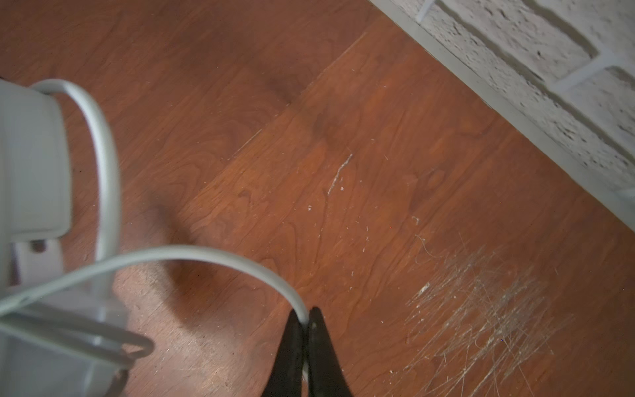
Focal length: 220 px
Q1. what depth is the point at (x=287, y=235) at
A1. Around 24.4 centimeters

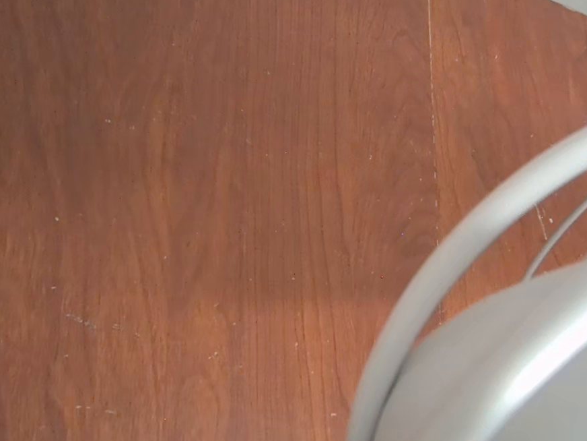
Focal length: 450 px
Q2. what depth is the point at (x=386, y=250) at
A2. Around 28.4 centimeters

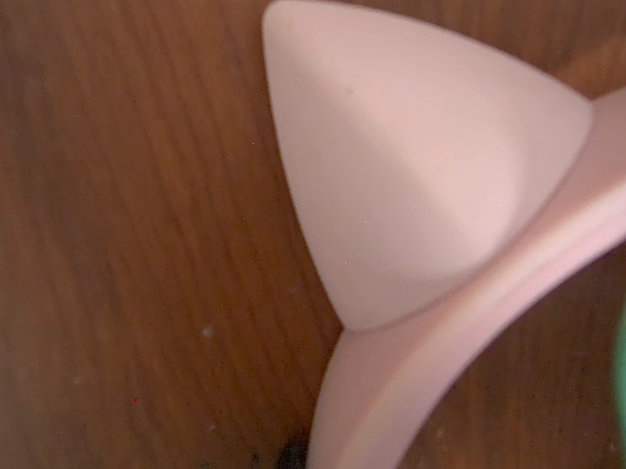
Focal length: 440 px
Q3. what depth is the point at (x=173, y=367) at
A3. Around 8.6 centimeters

